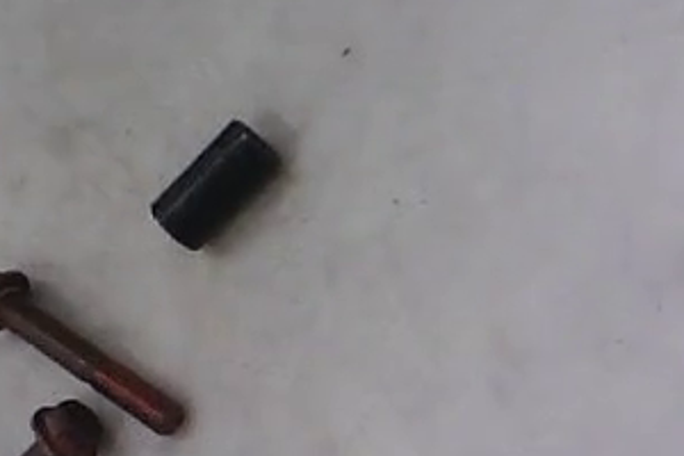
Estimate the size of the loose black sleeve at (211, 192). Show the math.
Physical size ≈ 3.5 cm
Opposite edges: (169, 235), (264, 140)
Size in the image = √((264 − 169)² + (235 − 140)²) = 134 px
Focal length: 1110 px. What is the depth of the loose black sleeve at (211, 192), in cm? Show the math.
Distance from the camera = focal length × physical size ÷ size in the image = 1110 × 3.5 ÷ 134 = 29.0 cm
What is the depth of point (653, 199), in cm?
25.8
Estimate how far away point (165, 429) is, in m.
0.293
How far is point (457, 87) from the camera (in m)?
0.281
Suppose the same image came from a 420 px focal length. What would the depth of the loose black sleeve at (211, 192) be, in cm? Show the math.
Distance from the camera = focal length × physical size ÷ size in the image = 420 × 3.5 ÷ 134 = 11.0 cm
